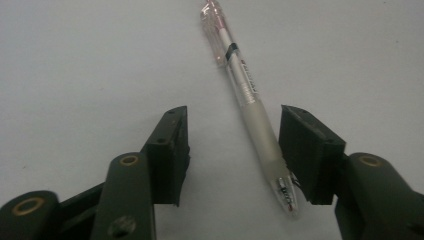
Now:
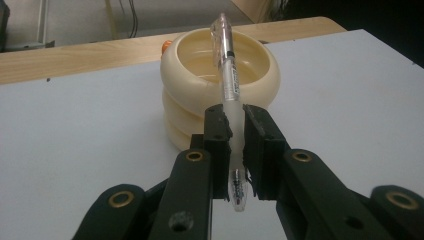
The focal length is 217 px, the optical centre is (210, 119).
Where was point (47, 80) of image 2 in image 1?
out of view
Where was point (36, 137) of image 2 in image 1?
out of view
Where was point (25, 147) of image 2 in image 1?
out of view
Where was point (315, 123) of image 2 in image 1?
out of view
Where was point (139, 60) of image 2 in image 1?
out of view
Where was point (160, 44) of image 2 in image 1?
out of view
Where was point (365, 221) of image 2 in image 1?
on the gripper
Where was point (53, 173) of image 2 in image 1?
out of view
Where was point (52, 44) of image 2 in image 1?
out of view
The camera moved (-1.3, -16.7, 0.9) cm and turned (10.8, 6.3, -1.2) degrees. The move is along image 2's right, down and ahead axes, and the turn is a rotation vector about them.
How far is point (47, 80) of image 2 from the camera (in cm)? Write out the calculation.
In image 1: out of view, so can't triangulate
Estimated depth ~ 26.9 cm
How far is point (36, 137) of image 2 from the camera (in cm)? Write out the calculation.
In image 1: out of view, so can't triangulate
Estimated depth ~ 21.8 cm
